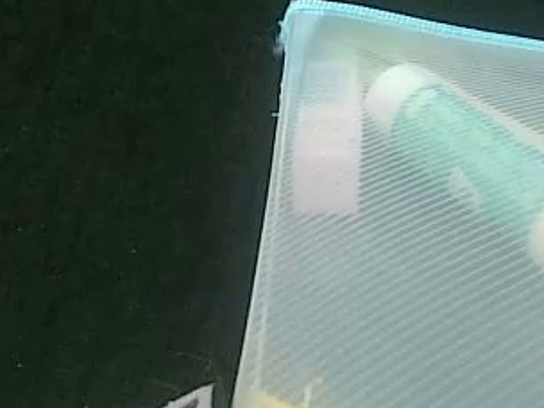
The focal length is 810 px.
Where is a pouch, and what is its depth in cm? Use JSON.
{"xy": [523, 346], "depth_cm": 24.1}
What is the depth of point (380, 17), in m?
0.31
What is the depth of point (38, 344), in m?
0.27
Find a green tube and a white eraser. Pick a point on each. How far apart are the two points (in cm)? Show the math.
Green tube: at (469, 149), depth: about 27.3 cm
White eraser: at (331, 149), depth: about 26.6 cm
Gap across the image: about 4.6 cm
Depth gap = 27.3 - 26.6 = 0.7 cm
Straight-line distance = sqrt(gap across the image^2 + depth gap^2) = sqrt(4.6^2 + 0.7^2) = 4.7 cm
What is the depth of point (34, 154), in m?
0.28
